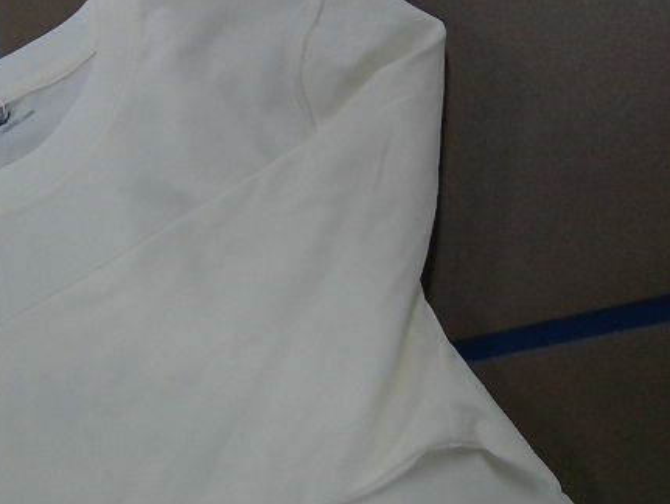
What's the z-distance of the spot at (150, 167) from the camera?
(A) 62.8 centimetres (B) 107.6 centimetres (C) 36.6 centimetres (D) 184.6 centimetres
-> C
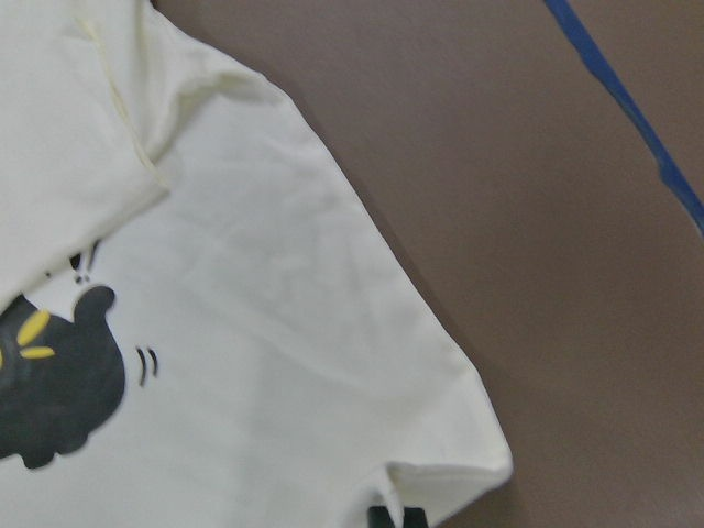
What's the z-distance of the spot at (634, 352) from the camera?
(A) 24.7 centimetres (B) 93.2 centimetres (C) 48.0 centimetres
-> A
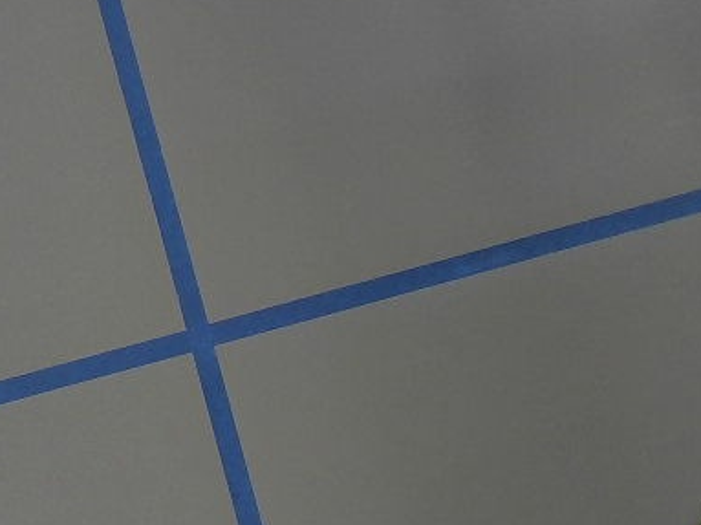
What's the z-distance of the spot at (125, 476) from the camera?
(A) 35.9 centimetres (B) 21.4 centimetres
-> A
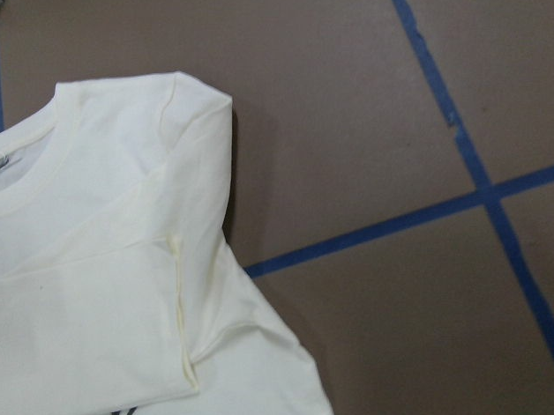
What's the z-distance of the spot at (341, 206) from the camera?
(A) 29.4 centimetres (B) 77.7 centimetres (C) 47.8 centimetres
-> A
